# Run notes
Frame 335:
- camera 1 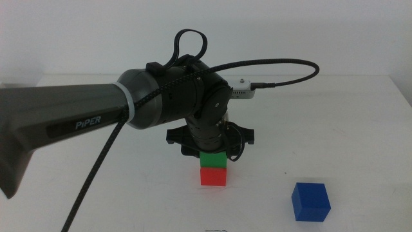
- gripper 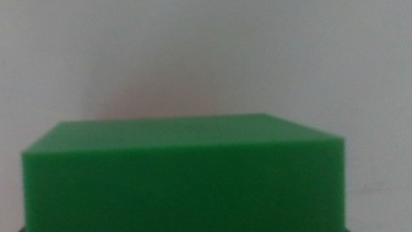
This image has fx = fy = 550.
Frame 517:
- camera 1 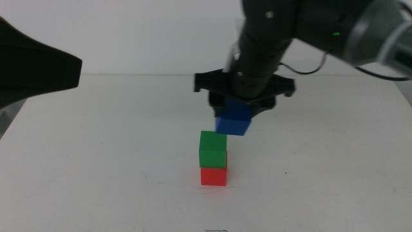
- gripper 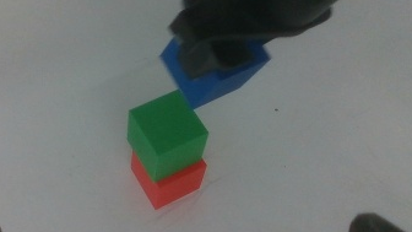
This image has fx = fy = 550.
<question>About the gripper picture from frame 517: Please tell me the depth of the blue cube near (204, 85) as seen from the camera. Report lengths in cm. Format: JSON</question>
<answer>{"result_cm": 37.2}</answer>
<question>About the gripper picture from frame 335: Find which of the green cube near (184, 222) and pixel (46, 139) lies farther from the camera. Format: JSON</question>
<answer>{"result": "pixel (46, 139)"}</answer>
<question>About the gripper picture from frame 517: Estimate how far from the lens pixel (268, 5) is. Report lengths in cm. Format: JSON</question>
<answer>{"result_cm": 31.3}</answer>
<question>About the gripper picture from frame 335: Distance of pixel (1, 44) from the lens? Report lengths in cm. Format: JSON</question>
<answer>{"result_cm": 18.1}</answer>
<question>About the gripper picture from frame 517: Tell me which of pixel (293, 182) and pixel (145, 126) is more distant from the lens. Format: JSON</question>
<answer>{"result": "pixel (293, 182)"}</answer>
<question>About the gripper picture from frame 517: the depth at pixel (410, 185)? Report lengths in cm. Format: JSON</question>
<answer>{"result_cm": 57.0}</answer>
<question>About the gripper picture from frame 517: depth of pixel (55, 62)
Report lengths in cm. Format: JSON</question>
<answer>{"result_cm": 61.1}</answer>
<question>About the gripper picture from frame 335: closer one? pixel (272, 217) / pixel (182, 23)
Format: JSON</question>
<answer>{"result": "pixel (272, 217)"}</answer>
